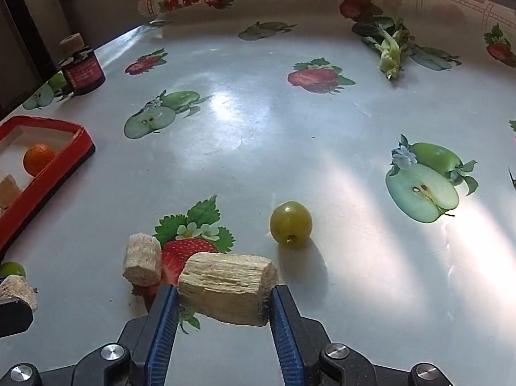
Q: To set a sponge in the same half of the image as the part of the red-rimmed white tray @ <0, 153>, should the robot put it in the right or left half?
A: Left.
Q: If this photo were printed on thin paper and viewed from the front, which side would the red-rimmed white tray @ <0, 153> be on, left or right?
A: Left.
